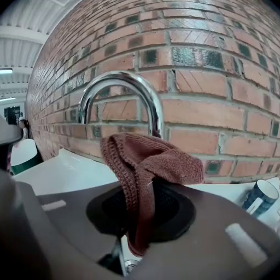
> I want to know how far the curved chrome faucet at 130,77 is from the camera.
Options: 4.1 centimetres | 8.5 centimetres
8.5 centimetres
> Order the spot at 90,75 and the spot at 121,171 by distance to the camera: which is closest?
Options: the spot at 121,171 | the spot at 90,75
the spot at 121,171
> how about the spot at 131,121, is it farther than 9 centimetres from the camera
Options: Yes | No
Yes
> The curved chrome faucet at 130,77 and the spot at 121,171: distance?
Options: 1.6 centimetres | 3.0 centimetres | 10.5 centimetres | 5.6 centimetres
10.5 centimetres
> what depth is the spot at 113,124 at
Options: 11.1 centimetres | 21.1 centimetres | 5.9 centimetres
21.1 centimetres
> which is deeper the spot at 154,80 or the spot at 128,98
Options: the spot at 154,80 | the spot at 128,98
the spot at 128,98
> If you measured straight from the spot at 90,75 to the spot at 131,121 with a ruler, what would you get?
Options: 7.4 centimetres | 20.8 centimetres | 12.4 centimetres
20.8 centimetres
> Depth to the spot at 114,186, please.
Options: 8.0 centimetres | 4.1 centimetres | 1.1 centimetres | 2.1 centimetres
8.0 centimetres
